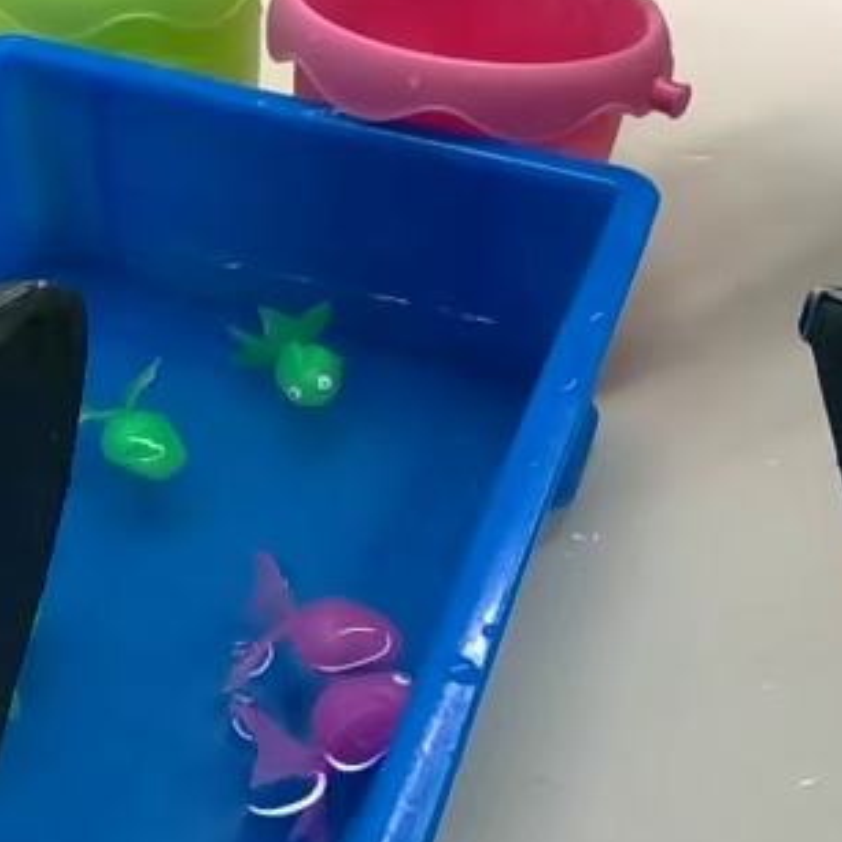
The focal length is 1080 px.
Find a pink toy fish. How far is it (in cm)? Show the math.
Location: (338, 637)
Endpoints: (270, 627), (396, 657)
Span in pixels = sqrt((396 - 270)**2 + (657 - 627)**2) = 130 px
Real span ~ 2.9 cm
Depth = focal length * real span / span in pixels = 1080 * 2.9 / 130 = 24.1 cm
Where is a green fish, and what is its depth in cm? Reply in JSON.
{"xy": [143, 440], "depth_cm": 27.3}
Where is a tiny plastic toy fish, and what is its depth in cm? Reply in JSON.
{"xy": [308, 371], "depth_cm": 29.5}
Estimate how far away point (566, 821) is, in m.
0.217
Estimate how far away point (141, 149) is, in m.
0.311
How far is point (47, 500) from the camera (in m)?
0.086
